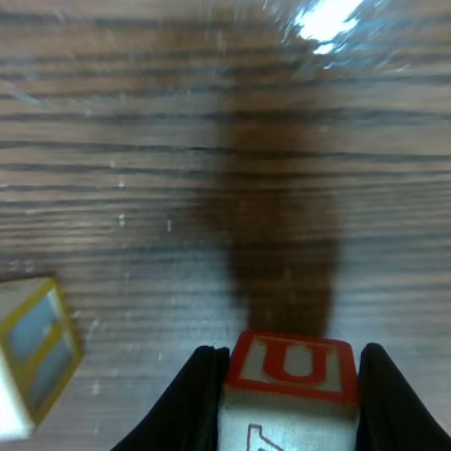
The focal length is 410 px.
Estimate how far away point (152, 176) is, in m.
0.11
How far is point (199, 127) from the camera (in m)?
0.10
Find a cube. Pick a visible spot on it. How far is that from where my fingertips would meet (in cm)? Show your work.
Where the fingertips would meet: at (272, 370), depth ≈ 9.5 cm
Cube: at (291, 395), depth ≈ 7.6 cm
Forward = object depth − fingertip depth = 7.6 − 9.5 = -1.9 cm
Right of the fingertips ≈ 0.4 cm
Down from the fingertips ≈ -0.2 cm
Total distance = √(forward² + right² + down²) = √((-1.9)² + 0.4² + (-0.2)²) = 2.0 cm
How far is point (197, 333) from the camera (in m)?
0.12
